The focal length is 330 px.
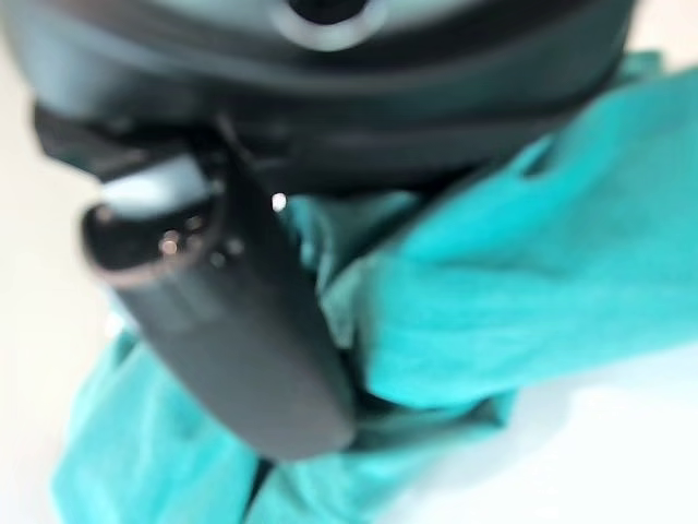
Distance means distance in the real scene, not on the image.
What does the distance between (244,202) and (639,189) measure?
93 mm

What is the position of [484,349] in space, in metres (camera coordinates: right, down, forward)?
(0.038, 0.021, 0.091)

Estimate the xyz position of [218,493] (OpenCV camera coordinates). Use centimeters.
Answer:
(-4.1, 7.0, 10.5)

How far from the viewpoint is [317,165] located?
0.068m

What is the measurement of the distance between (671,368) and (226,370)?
0.130m

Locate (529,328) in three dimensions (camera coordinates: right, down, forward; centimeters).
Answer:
(4.9, 1.5, 8.9)

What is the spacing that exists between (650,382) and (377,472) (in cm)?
9.0

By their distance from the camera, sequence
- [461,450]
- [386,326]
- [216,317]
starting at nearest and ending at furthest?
[216,317]
[386,326]
[461,450]

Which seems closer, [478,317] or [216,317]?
[216,317]

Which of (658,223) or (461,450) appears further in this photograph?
(461,450)

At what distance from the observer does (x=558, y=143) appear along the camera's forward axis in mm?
78

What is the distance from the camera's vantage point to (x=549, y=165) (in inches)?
3.11

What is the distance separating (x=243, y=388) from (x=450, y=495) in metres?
0.099

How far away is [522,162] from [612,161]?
2.6 centimetres

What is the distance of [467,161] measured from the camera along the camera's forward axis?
69mm

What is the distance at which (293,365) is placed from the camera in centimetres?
7.6

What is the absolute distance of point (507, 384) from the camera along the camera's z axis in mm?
101

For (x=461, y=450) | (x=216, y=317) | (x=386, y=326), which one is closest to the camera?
(x=216, y=317)

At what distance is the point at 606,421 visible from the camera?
0.107m

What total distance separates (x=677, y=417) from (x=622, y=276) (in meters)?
0.056

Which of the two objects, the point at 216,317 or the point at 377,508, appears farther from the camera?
the point at 377,508

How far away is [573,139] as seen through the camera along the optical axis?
79mm

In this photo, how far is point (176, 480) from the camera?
10.3cm
